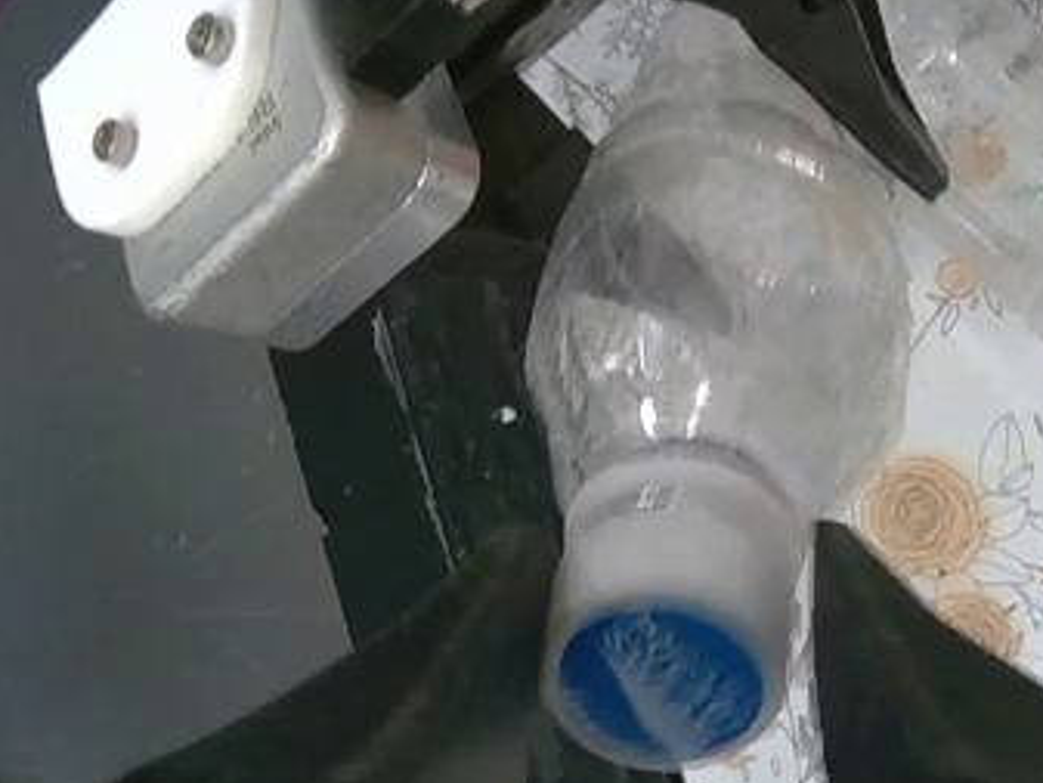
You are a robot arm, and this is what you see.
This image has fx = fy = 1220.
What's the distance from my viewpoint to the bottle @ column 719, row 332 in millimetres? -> about 169 millimeters
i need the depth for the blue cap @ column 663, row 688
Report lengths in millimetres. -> about 139 millimeters
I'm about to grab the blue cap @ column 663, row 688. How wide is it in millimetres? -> about 24 millimeters
